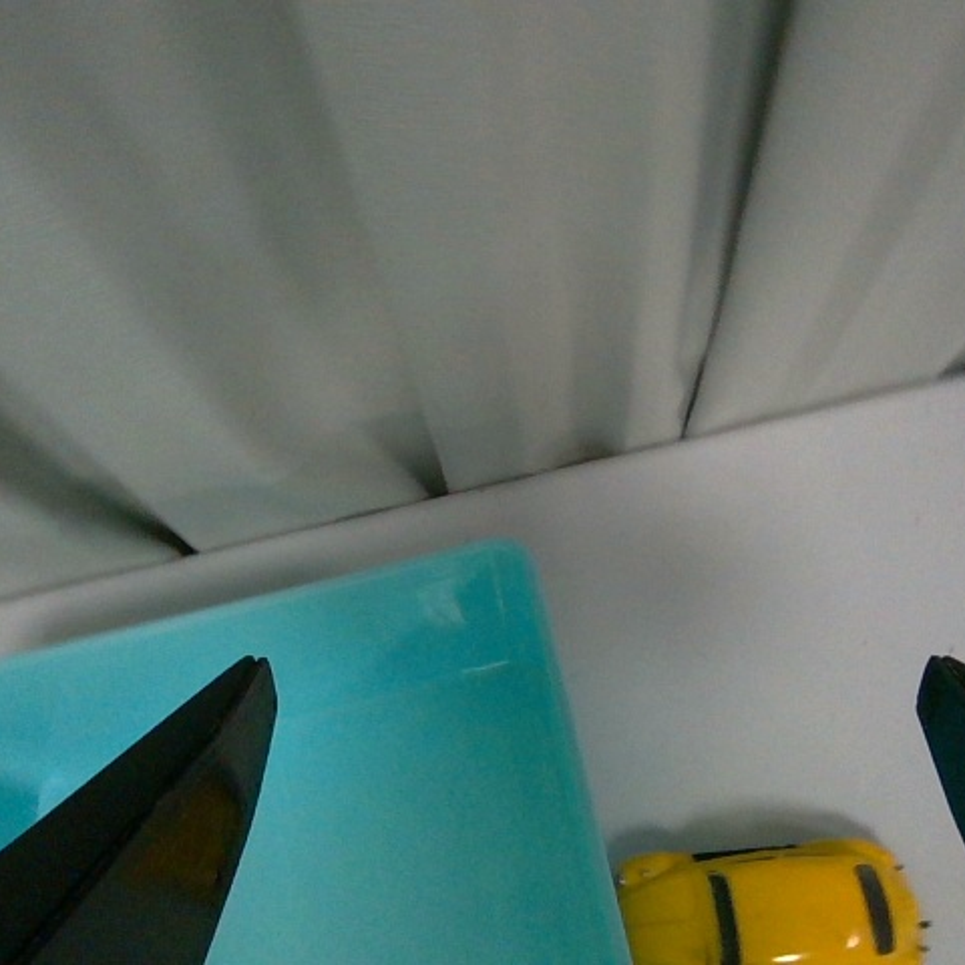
How far must the end effector travel sideways and vertically to aim directly at the turquoise bin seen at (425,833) (inches)?
Left: 1.7 inches, down: 8.2 inches
side-to-side offset of the yellow toy car from fingertips
Use inches.
Right: 3.6 inches
Would the hand remain short of the yellow toy car following a 2 inches forward move along its axis?
Yes
What's the forward offset of the turquoise bin from the fingertips along the tool axis (inches)?
About 5.2 inches
